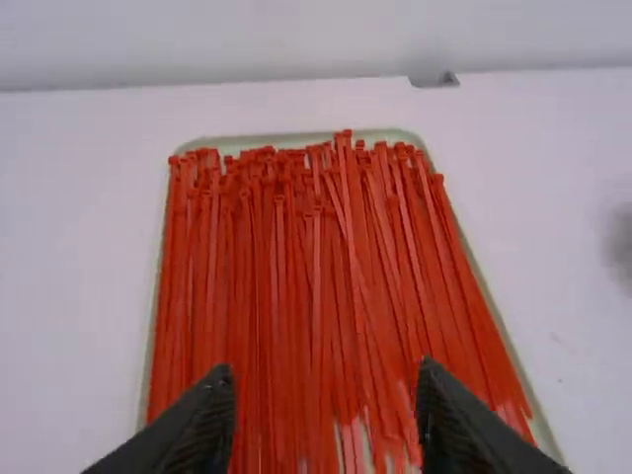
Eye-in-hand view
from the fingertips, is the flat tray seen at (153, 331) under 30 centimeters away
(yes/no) yes
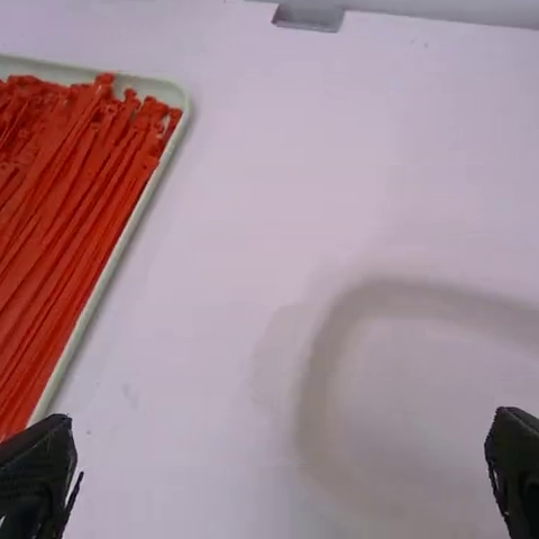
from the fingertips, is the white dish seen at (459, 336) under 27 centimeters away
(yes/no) yes
